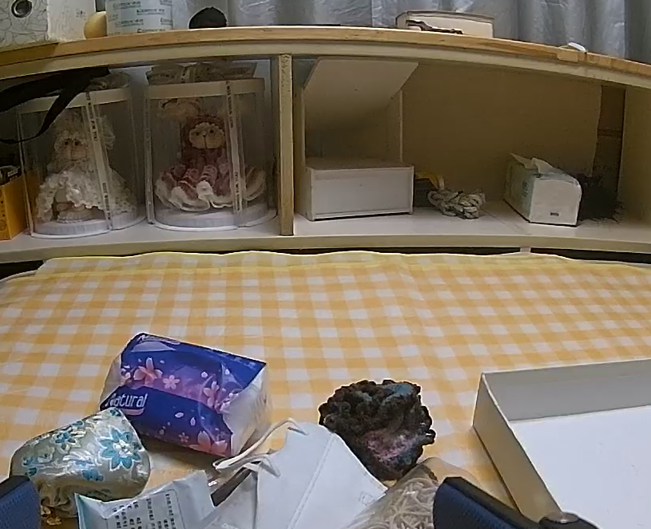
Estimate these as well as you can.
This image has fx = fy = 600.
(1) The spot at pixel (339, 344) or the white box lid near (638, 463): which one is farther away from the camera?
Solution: spot at pixel (339, 344)
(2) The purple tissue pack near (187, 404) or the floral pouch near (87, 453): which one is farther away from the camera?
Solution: purple tissue pack
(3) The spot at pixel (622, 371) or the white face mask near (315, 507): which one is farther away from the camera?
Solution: spot at pixel (622, 371)
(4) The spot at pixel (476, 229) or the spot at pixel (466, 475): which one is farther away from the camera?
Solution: spot at pixel (476, 229)
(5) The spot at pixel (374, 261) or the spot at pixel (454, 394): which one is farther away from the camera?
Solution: spot at pixel (374, 261)
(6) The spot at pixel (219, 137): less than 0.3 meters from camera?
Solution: no
